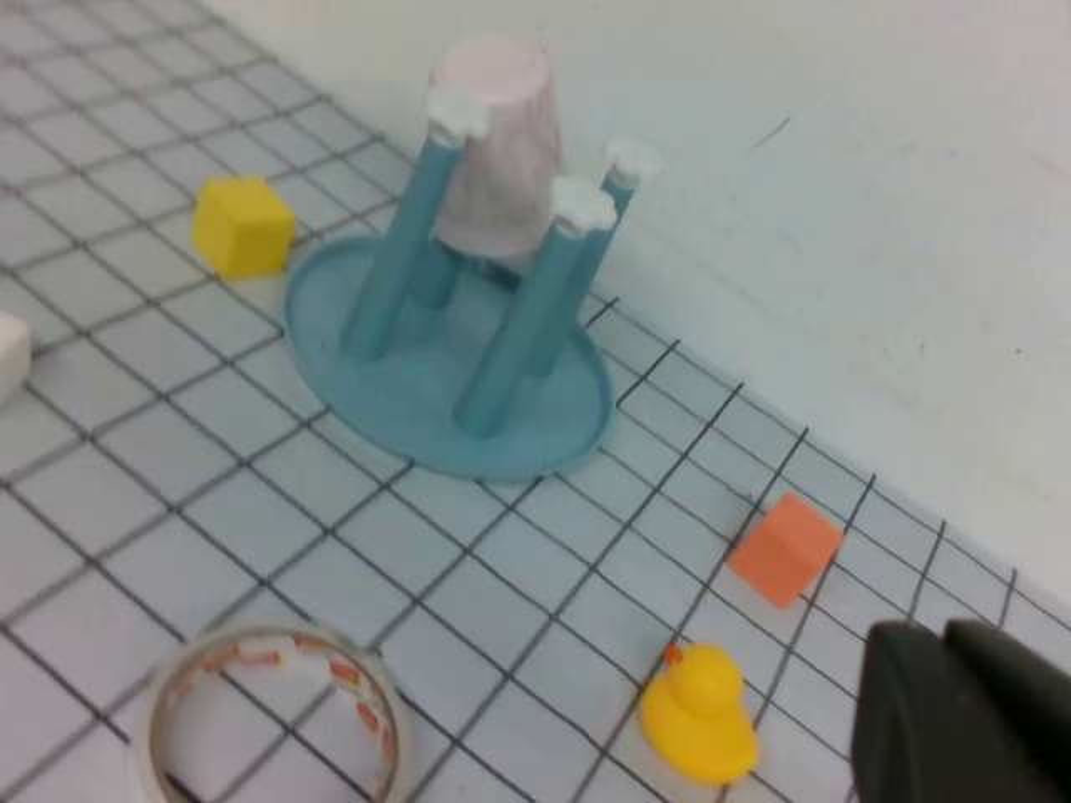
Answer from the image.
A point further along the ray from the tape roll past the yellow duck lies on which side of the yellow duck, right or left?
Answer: right
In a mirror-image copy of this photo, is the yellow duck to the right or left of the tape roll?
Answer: left
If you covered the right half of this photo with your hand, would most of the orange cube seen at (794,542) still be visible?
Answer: no
